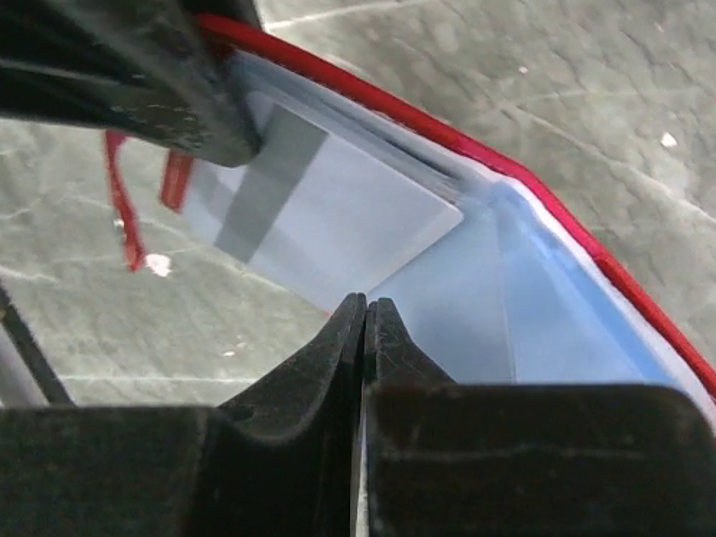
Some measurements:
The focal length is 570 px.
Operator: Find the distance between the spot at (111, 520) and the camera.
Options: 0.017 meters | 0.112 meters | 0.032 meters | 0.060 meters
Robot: 0.032 meters
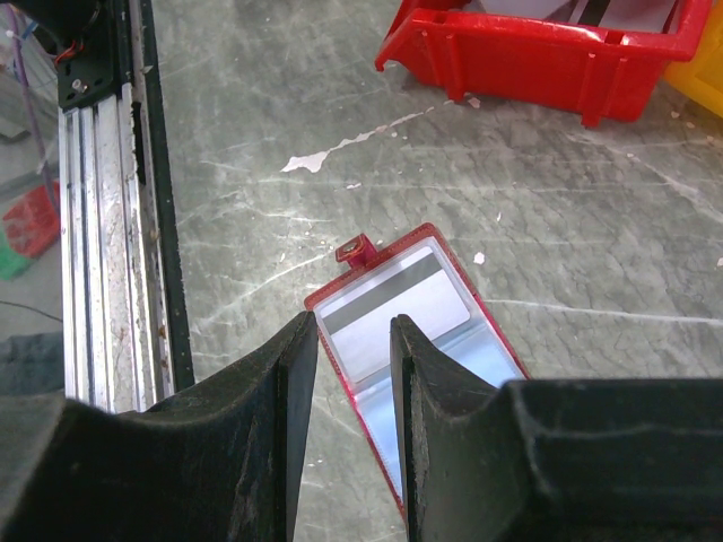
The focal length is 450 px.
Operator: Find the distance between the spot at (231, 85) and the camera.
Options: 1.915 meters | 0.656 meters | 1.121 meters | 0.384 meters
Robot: 0.384 meters
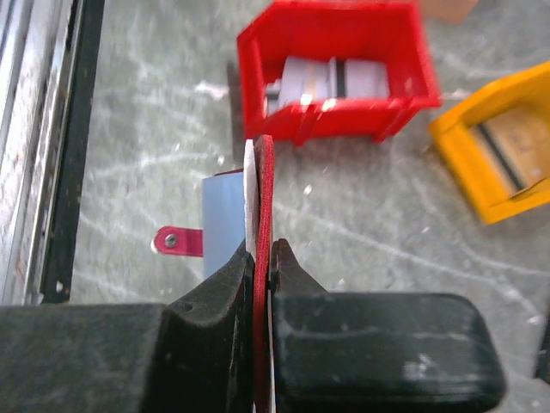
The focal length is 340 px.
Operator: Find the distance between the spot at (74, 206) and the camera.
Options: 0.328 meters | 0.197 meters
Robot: 0.328 meters
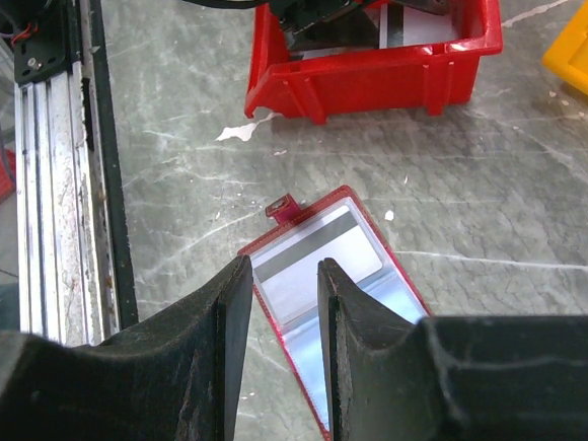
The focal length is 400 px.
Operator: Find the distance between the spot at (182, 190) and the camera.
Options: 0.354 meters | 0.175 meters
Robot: 0.354 meters
